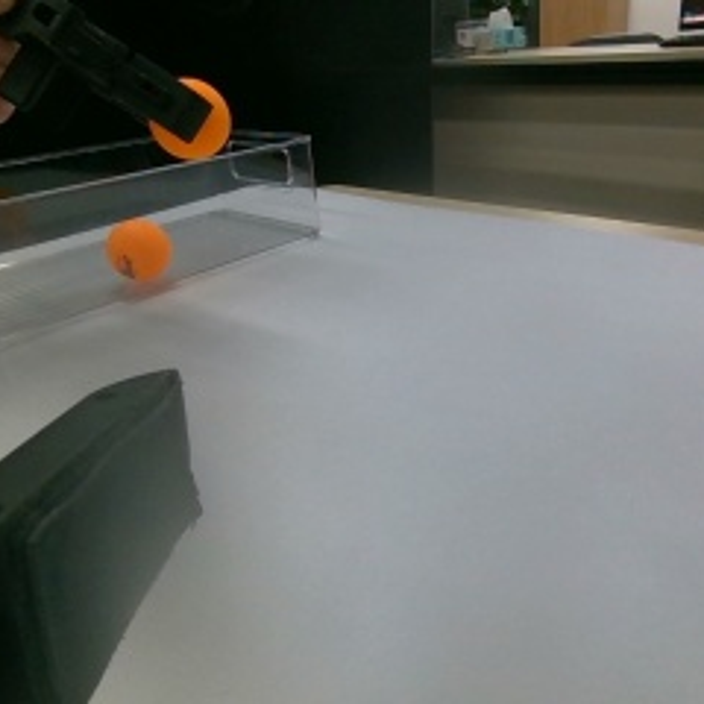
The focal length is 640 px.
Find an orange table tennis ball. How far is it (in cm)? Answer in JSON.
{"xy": [142, 244], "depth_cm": 40.0}
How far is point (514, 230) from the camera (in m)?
0.49
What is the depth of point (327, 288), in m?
0.40
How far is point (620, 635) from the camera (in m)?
0.16
